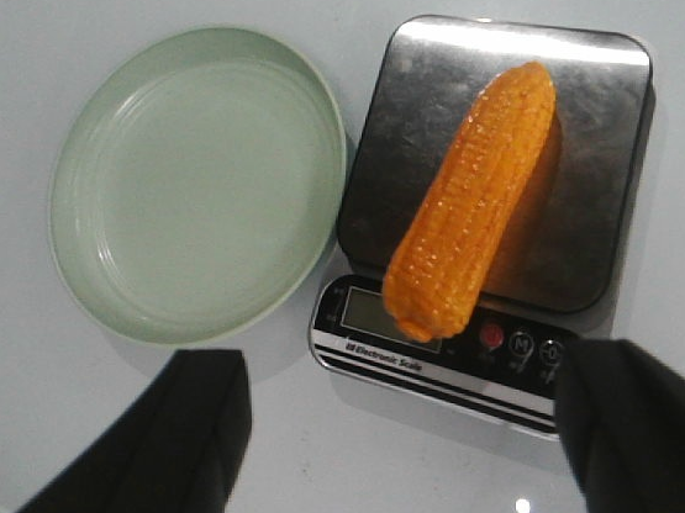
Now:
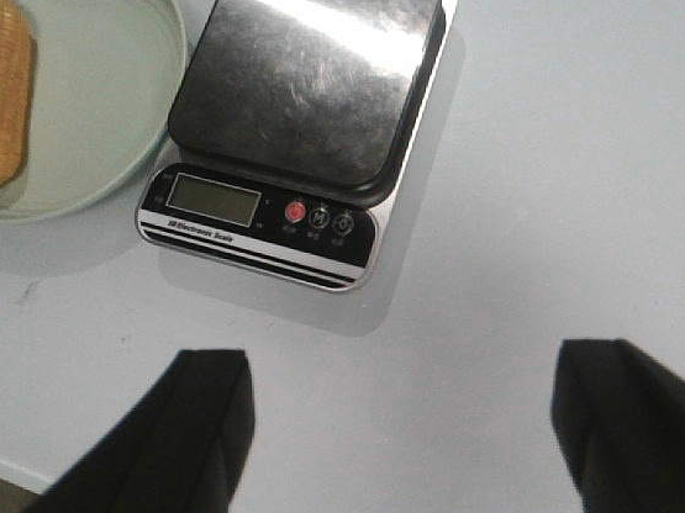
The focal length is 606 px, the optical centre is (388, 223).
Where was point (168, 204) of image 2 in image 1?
[343, 323]
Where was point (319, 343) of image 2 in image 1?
[526, 482]
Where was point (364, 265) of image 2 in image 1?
hidden
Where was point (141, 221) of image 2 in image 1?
[314, 343]
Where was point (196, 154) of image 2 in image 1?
[371, 268]
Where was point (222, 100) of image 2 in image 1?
[396, 206]
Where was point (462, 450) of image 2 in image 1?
out of view
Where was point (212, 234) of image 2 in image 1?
[397, 362]
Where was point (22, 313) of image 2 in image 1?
hidden
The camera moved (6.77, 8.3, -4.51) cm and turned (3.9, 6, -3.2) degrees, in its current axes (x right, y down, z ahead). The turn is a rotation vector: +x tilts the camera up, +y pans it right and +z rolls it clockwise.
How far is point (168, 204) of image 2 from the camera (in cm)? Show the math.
Same point in image 1: (343, 323)
Lens distortion: small
With the camera's turn undone = (343, 323) rotated by (-3.9, -6, 3.2) degrees = (271, 363)
Disparity in y = 363 - 204 = 159 px
Pixels from centre = 363 - 223 = 140 px
Depth = (focal length · move down - pixels from centre · move ahead) / disparity = (606 · 8.3 - 140 · (-4.51)) / 159 = (5029.8 - (-631.4)) / 159 = 5661.2 / 159 = 35.6 cm
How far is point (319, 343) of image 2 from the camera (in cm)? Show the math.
Same point in image 1: (526, 482)
Lens distortion: small
With the camera's turn undone = (526, 482) rotated by (-3.9, -6, 3.2) degrees = (448, 533)
Disparity in y = 533 - 343 = 190 px
Pixels from centre = 533 - 223 = 310 px
Depth = (focal length · move down - pixels from centre · move ahead) / disparity = (606 · 8.3 - 310 · (-4.51)) / 190 = (5029.8 - (-1398.1)) / 190 = 6427.9 / 190 = 33.8 cm
